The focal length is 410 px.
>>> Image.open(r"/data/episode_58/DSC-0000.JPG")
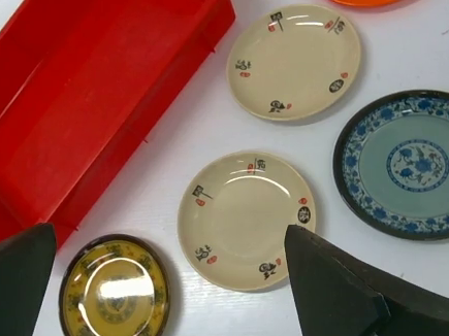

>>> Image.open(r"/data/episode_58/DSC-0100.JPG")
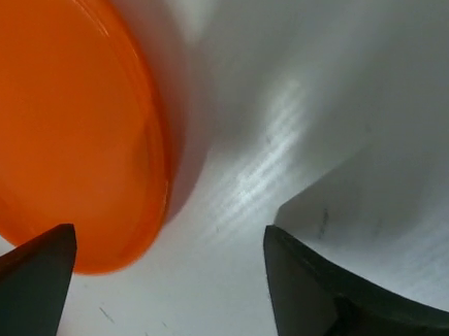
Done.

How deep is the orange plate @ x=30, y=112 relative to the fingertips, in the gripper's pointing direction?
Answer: 6.3 cm
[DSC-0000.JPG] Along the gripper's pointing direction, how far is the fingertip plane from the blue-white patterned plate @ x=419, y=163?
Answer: 18.8 cm
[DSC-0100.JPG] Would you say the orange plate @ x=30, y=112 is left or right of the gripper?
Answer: Left
